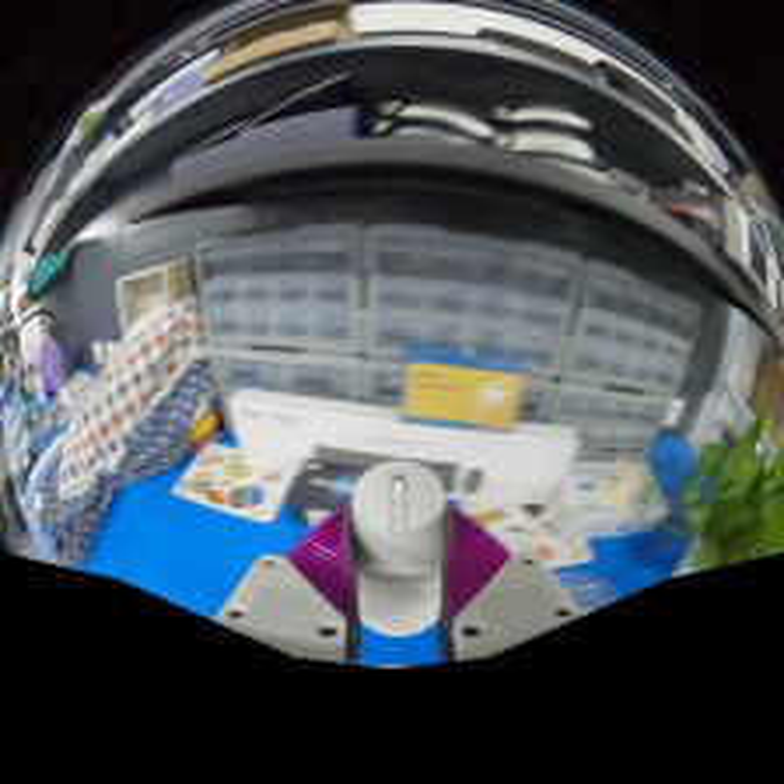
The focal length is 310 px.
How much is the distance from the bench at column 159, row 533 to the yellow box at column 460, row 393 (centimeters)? 50.4cm
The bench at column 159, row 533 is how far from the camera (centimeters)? 33.0cm
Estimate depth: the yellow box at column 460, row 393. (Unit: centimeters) 36.7cm
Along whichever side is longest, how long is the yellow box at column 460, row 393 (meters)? 0.143m
